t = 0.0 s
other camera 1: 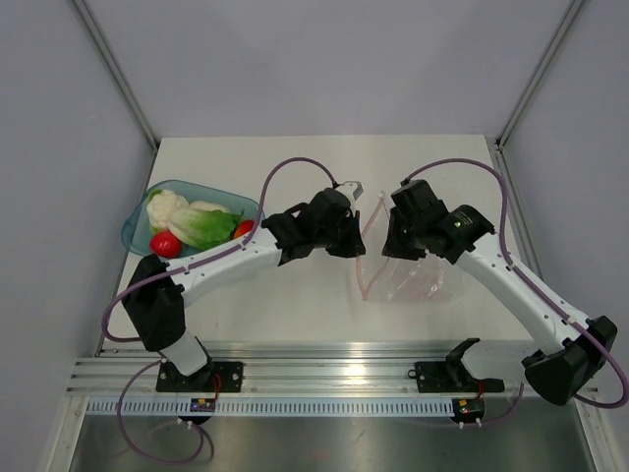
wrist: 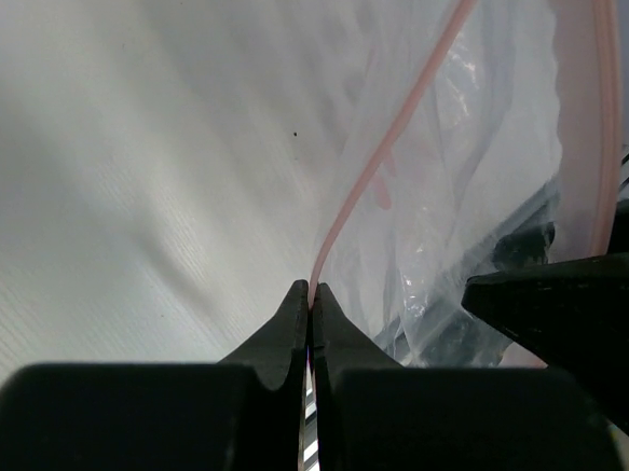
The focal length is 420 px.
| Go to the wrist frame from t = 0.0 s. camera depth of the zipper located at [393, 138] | 14.4 inches |
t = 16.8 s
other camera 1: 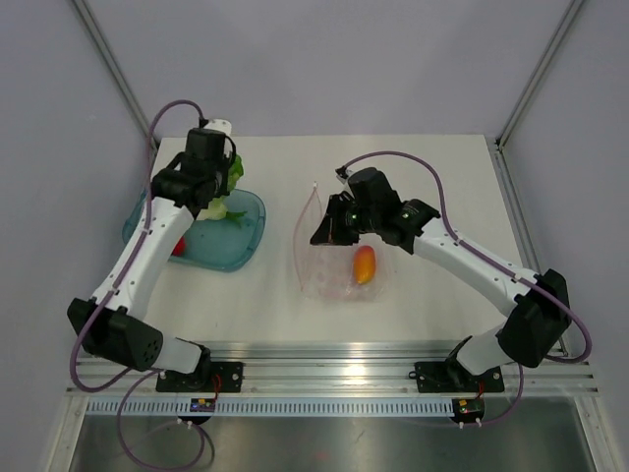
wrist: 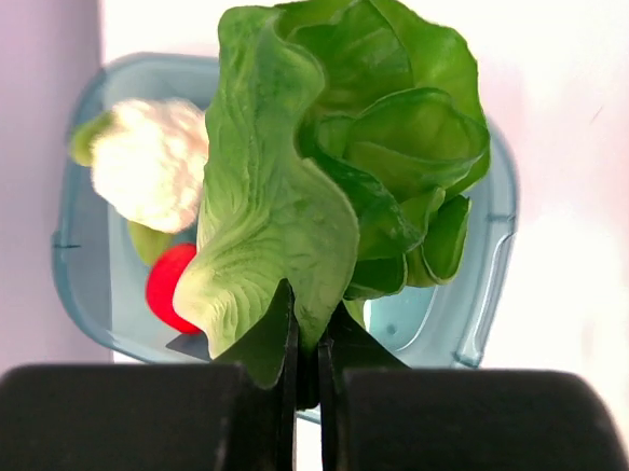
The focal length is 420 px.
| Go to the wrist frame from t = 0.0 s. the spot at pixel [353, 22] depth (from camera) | 13.1 inches |
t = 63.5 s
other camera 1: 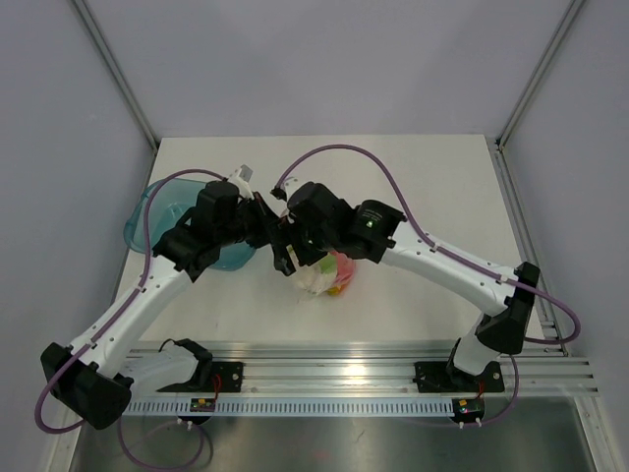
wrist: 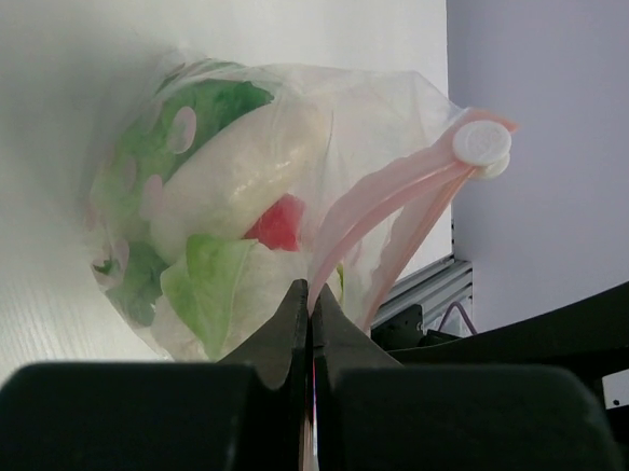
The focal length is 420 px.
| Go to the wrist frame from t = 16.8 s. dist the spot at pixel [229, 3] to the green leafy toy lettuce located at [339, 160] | 14.9 inches |
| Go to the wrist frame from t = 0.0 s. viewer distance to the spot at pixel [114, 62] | 10.2 inches |
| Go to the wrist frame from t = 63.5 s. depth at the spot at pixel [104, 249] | 12.5 inches |
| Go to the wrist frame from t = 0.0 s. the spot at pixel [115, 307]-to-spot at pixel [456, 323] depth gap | 5.6 inches |
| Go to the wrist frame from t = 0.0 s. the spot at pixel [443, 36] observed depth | 14.9 inches |
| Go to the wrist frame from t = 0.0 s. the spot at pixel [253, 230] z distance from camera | 12.3 inches |
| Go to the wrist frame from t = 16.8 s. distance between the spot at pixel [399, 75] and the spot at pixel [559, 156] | 10.7 inches |
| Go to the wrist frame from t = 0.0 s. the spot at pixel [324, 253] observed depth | 13.3 inches |
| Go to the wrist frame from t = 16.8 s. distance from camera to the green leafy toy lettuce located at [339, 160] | 4.4 inches |
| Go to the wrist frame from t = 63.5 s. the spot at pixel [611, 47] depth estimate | 24.4 inches |
